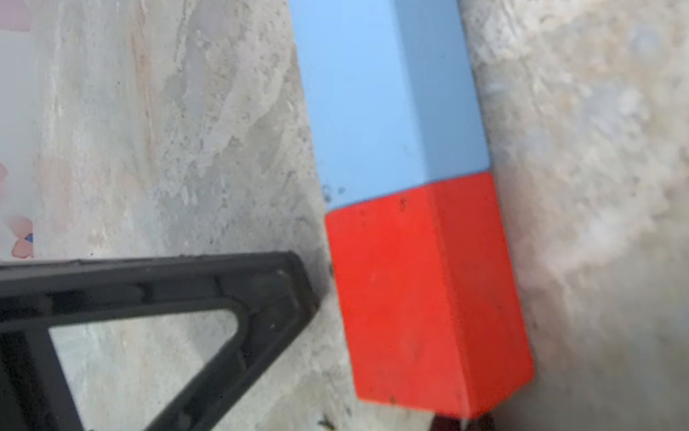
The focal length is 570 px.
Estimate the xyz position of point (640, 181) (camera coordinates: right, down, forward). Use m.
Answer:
(0.038, -0.004, 0.068)

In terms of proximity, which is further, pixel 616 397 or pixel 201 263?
pixel 201 263

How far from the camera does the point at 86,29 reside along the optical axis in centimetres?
27.5

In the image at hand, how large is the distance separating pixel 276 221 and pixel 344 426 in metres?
0.05

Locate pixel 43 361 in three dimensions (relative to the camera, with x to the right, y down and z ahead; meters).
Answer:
(-0.063, 0.028, 0.149)

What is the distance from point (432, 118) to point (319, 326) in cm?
7.2

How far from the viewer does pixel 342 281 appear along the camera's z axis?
0.334 feet

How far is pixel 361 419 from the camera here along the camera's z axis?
5.21 inches

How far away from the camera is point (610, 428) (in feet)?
0.26

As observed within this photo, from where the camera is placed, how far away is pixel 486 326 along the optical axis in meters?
0.08

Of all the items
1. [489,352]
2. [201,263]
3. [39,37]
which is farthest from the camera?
[39,37]

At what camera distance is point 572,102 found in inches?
2.92

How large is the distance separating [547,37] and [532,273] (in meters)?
0.03

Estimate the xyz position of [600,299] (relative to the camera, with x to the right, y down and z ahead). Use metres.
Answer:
(0.035, 0.011, 0.076)

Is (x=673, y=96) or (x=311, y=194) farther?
(x=311, y=194)

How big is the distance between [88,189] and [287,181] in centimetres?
19.2

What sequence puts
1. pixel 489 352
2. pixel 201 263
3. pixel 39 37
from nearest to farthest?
pixel 489 352 → pixel 201 263 → pixel 39 37

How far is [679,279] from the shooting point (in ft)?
0.22

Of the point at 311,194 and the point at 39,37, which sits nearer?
the point at 311,194

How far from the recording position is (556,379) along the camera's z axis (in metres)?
0.09

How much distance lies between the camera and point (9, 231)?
1.668 ft

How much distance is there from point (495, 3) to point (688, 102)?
3.4cm

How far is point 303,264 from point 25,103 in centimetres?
39.8
